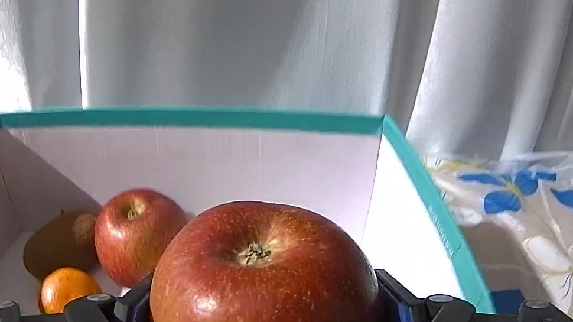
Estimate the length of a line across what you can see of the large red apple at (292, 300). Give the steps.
Actual span ≈ 5.6 cm
Edge pixels: (150, 300), (381, 300)
Span in pixels = 381 - 150 = 231 px
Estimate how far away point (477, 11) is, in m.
0.36
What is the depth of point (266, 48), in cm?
41.7
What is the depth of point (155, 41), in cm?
40.0
